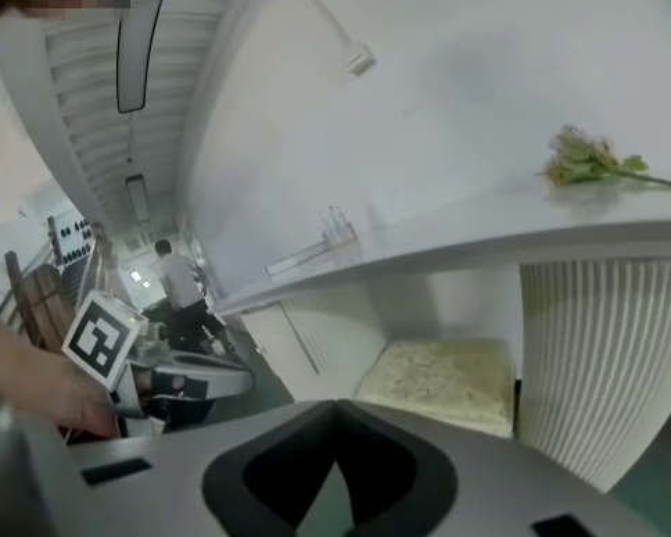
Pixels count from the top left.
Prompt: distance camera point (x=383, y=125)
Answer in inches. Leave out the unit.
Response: 25.1

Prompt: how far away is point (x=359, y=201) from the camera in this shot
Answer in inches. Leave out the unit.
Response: 32.0

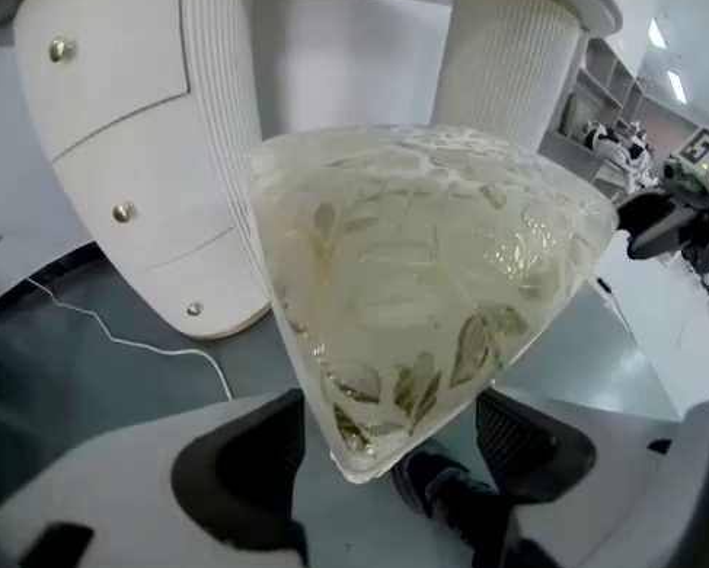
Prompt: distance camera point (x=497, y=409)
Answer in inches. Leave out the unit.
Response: 2.2

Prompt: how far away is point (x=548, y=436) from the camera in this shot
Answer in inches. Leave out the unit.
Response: 1.3

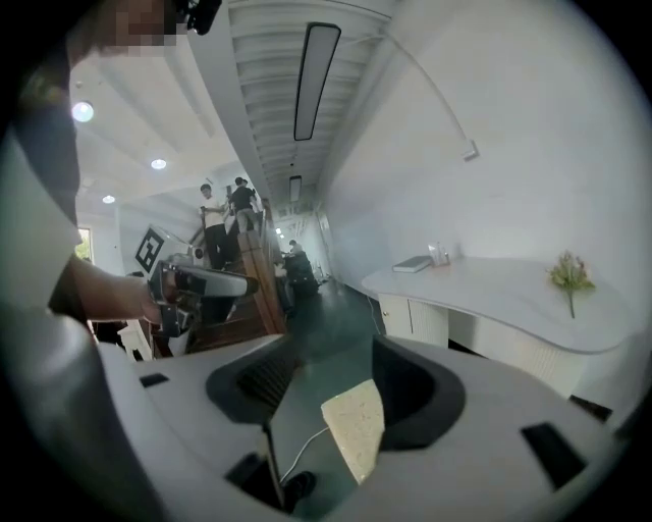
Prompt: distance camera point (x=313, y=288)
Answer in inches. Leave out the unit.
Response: 135.8

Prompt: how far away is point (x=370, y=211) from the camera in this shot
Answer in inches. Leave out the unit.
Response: 66.3

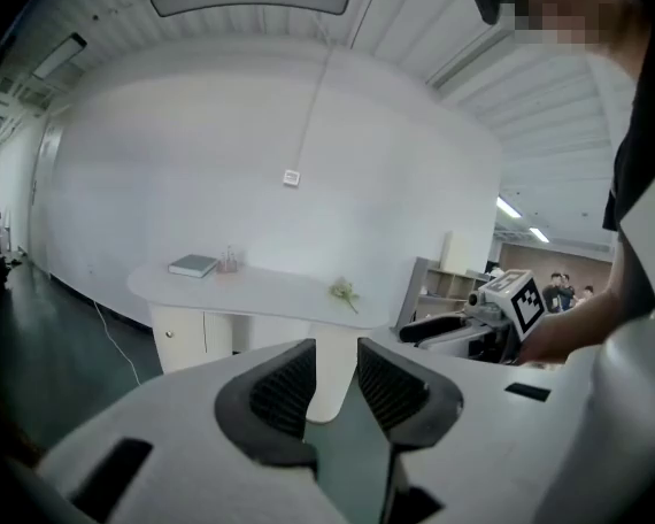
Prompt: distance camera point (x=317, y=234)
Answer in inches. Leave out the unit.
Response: 43.2

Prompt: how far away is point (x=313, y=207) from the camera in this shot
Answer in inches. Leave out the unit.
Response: 41.7

